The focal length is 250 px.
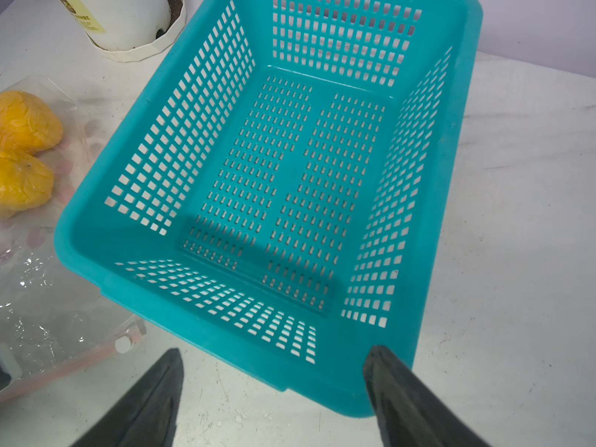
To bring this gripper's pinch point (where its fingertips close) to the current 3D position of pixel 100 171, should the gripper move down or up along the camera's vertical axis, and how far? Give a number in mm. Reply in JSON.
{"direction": "up", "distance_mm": 90}

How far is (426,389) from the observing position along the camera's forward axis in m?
0.08

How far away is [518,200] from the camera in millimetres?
306

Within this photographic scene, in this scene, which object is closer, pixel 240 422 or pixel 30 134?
pixel 240 422

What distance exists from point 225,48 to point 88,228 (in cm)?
23.1

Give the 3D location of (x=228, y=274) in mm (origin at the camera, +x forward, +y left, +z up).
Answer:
(268, 77, -52)

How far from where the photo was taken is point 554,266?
0.28m

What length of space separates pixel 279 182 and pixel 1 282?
34.9 centimetres

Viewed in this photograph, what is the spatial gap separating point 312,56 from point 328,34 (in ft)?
0.11

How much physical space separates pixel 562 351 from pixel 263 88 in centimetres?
42.2

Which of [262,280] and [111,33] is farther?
[111,33]

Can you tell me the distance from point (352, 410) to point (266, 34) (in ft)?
1.25

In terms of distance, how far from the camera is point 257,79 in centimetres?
35.1

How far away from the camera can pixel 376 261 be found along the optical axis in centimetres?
22.3

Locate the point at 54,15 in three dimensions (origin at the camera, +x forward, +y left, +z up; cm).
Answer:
(41.2, 44.9, 35.6)

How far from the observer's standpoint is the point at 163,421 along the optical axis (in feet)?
0.25

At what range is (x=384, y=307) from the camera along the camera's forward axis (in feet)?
0.61

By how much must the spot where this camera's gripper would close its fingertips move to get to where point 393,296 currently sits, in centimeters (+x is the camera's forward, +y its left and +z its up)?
(8.0, -7.2, 0.4)

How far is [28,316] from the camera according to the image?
0.25m

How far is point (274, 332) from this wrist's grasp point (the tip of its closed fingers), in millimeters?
97

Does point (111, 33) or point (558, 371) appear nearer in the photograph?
point (558, 371)

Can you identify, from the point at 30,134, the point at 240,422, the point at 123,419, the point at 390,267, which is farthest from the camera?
the point at 30,134

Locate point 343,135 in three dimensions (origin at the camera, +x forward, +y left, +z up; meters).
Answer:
(0.325, -0.056, 0.104)

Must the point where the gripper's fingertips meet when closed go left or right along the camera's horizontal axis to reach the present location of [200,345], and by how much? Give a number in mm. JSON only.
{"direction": "left", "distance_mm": 52}

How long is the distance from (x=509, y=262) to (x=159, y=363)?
1.094 feet

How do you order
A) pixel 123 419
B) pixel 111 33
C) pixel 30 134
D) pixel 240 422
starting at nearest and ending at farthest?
pixel 123 419 → pixel 240 422 → pixel 30 134 → pixel 111 33

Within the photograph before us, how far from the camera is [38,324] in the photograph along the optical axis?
25.1 cm
